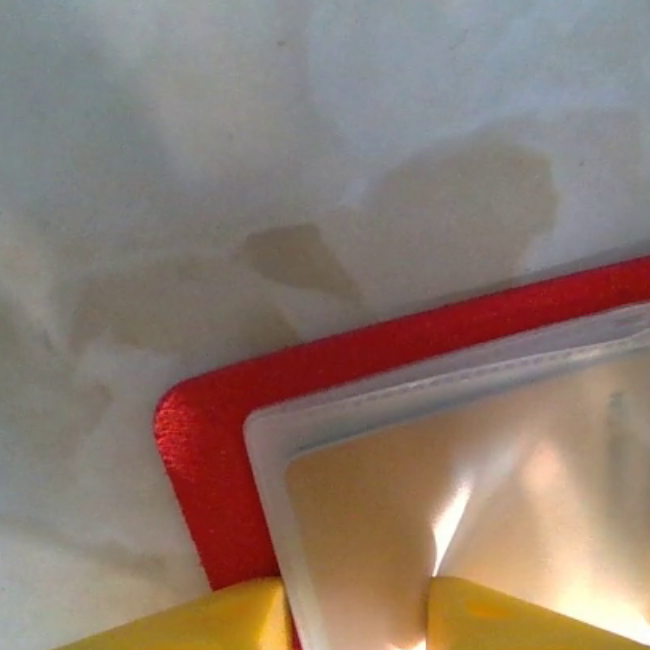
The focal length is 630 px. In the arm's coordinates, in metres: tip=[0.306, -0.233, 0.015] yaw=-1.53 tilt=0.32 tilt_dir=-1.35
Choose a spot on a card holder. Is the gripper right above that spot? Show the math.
Card holder: at (205, 471)
Spot straight below the gripper: (356, 608)
Gap right in the image ≈ -0.020 m
Gap up in the image ≈ 0.026 m
Image right, in the arm's axes = (cos(yaw), sin(yaw)) = (cos(-1.53), sin(-1.53)) = (0.041, -0.999)
Image up, in the arm's axes = (-sin(yaw), cos(yaw)) = (0.999, 0.041)
Move = gap right × image right + gap up × image up = -0.020 × (0.041, -0.999) + 0.026 × (0.999, 0.041) = (0.025, 0.021) m
Goal = tip + move = (0.306, -0.233) + (0.025, 0.021) = (0.331, -0.212) m
Length of the move = √(0.025² + 0.021²) = 0.033 m
Lined up (within 0.02 m)? 0.033 ≥ 0.02, so no
